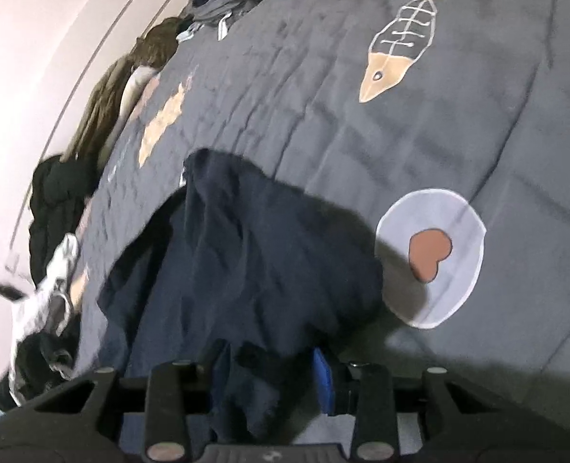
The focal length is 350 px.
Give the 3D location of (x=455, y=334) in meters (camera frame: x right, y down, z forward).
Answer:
(0.072, 0.041, 0.132)

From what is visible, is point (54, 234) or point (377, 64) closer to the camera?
point (377, 64)

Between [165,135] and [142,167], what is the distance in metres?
0.104

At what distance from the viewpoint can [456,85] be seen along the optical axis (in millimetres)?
176

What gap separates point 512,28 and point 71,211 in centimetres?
146.2

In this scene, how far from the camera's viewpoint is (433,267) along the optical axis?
153 mm

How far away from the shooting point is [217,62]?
0.590 meters

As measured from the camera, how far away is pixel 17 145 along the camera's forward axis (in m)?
1.354

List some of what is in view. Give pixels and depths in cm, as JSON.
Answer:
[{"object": "grey quilted bedspread", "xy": [515, 108], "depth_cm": 14.2}, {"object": "reddish heart", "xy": [431, 252], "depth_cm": 15.7}, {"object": "stitched fish-skeleton motif", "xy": [400, 46], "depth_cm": 22.5}]

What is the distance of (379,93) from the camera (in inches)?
8.86

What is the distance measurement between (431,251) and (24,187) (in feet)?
6.215

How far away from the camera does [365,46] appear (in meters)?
0.258

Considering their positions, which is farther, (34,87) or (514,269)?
(34,87)

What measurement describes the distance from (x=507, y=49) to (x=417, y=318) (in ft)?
0.517

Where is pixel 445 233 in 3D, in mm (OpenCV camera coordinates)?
(75, 0, 155)

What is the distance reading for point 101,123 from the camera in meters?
1.248

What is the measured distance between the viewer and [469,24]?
0.588 ft
